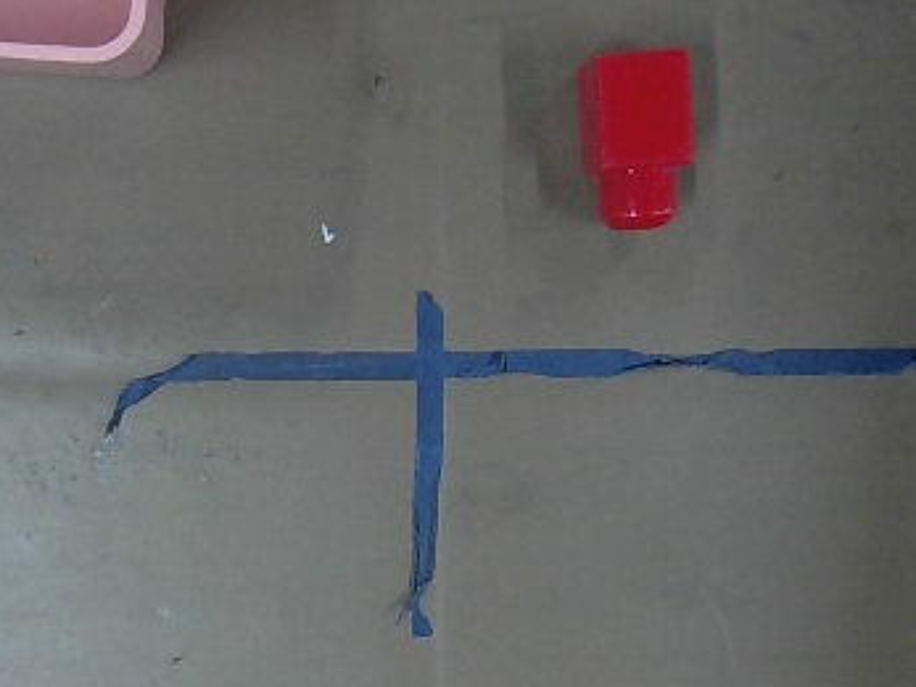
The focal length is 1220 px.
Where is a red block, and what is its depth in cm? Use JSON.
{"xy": [634, 93], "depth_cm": 40.4}
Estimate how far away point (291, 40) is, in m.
0.43
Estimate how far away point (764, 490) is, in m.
0.46
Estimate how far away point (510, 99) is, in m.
0.43
